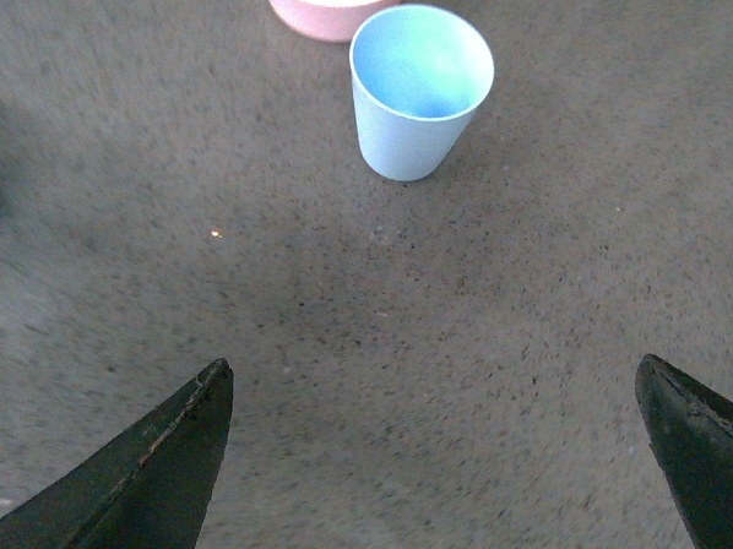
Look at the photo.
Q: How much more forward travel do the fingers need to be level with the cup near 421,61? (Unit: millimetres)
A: 239 mm
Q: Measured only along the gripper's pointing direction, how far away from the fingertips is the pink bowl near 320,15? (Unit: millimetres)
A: 288 mm
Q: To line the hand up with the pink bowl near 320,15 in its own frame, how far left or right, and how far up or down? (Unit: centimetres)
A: left by 5.7 cm, then up by 4.9 cm
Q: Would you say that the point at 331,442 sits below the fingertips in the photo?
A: yes
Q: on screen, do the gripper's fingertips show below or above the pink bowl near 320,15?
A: below
